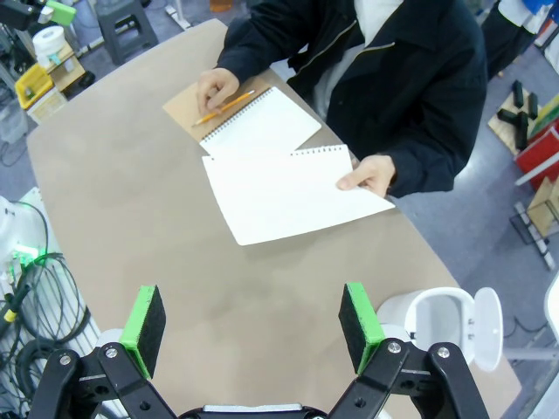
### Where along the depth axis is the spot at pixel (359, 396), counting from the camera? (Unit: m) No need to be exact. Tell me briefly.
Approximately 0.08 meters.

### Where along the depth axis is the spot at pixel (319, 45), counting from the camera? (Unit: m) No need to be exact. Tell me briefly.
Approximately 0.62 meters.

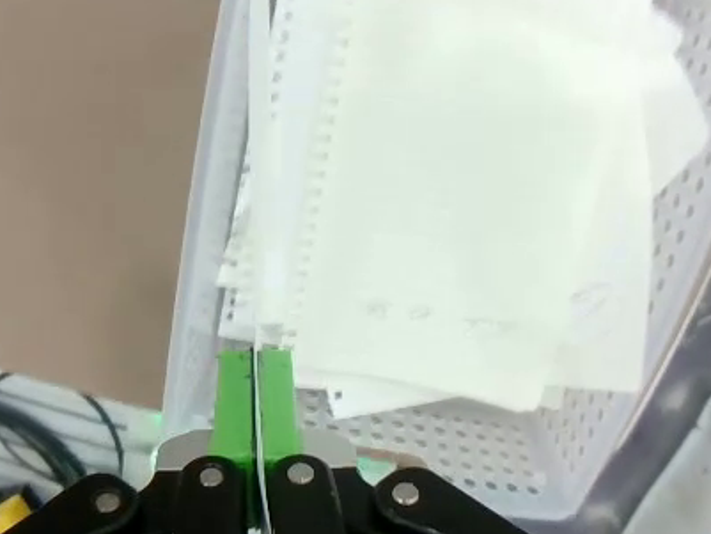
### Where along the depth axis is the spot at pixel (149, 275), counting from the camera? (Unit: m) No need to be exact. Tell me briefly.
Approximately 0.33 meters.

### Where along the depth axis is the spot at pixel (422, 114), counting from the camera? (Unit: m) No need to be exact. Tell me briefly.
Approximately 0.27 meters.

